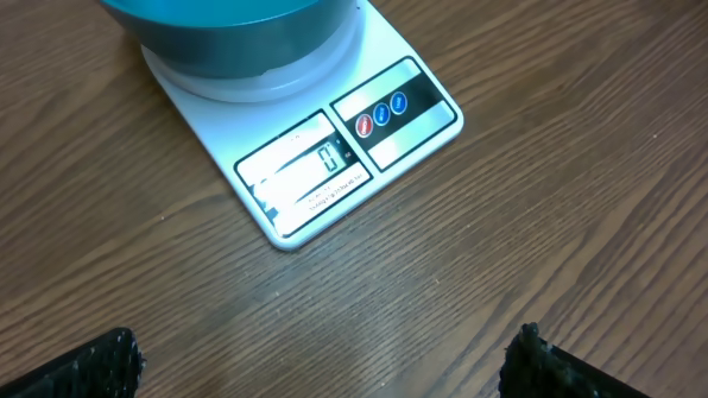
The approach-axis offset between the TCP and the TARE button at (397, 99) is 19 centimeters.
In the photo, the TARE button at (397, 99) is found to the right of the gripper.
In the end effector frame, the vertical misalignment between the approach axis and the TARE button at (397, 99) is 3 centimeters up.
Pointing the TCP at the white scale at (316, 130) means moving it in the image up.
